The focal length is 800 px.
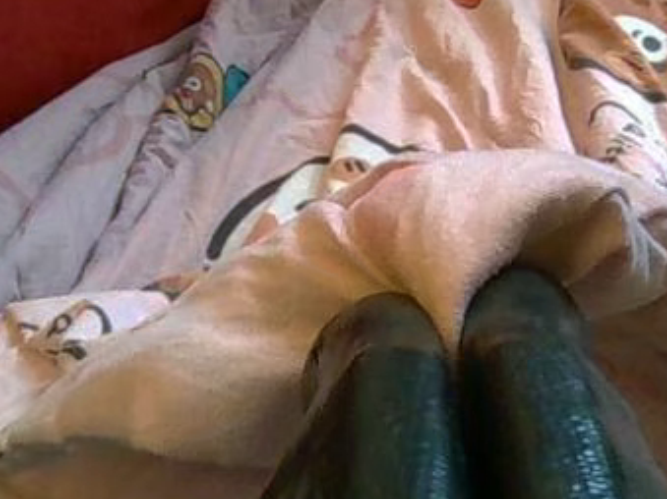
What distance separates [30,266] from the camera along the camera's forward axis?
50.8cm

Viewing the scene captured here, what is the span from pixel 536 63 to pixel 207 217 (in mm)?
275

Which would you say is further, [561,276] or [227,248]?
[227,248]

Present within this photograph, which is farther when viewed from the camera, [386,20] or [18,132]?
[386,20]

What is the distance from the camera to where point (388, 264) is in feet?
0.320

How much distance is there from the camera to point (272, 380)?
0.117 m

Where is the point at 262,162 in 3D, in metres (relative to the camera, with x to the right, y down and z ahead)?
(-0.051, -0.063, 0.593)

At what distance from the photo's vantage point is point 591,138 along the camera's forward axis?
535 millimetres

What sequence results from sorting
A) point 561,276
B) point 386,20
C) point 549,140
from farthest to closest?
point 386,20 → point 549,140 → point 561,276

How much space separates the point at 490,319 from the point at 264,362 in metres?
0.051

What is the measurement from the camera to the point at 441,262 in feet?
0.282

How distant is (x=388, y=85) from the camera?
2.095ft

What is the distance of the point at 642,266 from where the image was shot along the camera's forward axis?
9.8 centimetres

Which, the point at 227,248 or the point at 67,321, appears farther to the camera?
the point at 227,248

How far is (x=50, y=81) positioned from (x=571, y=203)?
0.615 meters

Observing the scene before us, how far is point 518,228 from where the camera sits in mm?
89

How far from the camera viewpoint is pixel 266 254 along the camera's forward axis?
12.5 cm

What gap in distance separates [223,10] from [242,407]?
64.0 centimetres

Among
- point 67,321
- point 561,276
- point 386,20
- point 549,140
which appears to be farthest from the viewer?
point 386,20

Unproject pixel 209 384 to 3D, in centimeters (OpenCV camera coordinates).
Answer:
(-1.9, 2.0, 12.1)

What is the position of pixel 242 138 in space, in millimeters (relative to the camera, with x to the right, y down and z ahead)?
(-67, -83, 612)

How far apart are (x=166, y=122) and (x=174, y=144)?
0.98 inches

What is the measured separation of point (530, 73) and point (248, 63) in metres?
0.236
